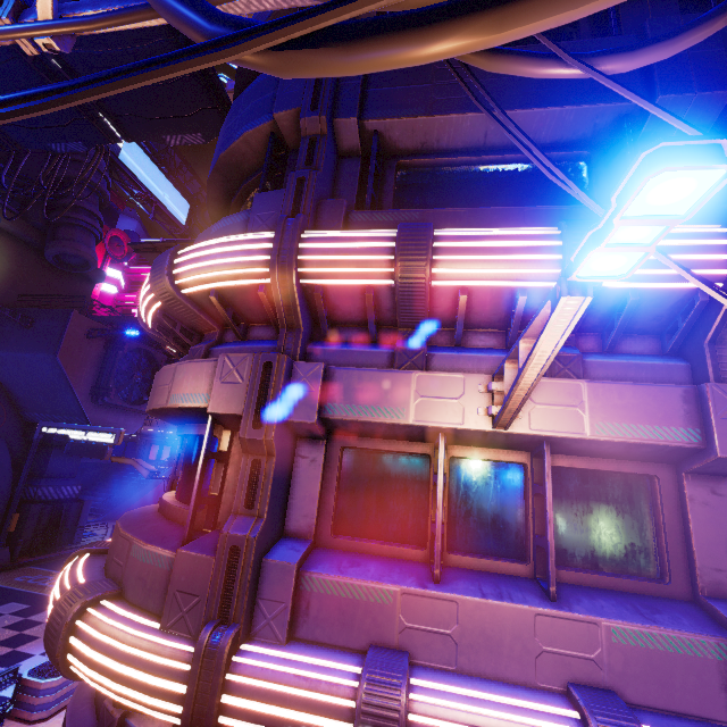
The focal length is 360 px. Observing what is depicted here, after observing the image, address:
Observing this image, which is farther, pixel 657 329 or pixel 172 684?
pixel 657 329

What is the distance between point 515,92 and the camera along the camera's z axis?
5430 millimetres

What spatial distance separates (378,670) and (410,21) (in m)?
4.58

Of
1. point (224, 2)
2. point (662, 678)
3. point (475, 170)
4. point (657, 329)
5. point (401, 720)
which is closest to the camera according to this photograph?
point (224, 2)

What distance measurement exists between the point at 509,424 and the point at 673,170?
3.06 metres

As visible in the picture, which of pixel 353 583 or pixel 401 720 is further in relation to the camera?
pixel 353 583

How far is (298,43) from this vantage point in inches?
67.3

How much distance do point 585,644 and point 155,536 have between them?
16.1 feet

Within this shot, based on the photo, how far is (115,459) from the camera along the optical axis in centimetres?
980

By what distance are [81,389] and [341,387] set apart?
75.0ft

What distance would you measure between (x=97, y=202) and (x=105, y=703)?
29051mm

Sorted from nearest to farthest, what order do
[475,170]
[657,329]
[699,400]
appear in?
[699,400], [657,329], [475,170]

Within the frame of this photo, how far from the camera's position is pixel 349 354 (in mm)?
4938

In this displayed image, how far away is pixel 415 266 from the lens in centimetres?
421

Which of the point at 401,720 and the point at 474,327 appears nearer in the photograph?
the point at 401,720

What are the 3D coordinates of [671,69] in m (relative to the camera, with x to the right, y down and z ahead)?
(4.20, -4.00, 4.95)

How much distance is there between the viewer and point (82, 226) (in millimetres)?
22781

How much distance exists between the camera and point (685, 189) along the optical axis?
1278mm

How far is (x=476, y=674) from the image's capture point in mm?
3482

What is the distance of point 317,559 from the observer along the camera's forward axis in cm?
423

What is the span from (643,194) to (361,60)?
1.36m

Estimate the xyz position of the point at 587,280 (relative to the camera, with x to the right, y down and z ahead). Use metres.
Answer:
(1.14, -0.43, 1.85)

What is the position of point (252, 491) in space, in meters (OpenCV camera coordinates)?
(-1.26, 1.45, 4.13)
